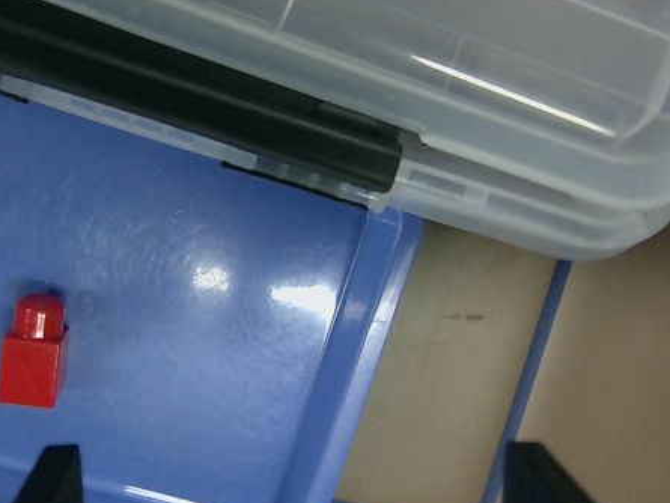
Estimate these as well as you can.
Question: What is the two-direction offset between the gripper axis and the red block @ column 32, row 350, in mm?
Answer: 126 mm left, then 45 mm down

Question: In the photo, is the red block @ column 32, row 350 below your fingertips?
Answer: no

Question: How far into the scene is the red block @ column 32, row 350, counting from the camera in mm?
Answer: 378 mm

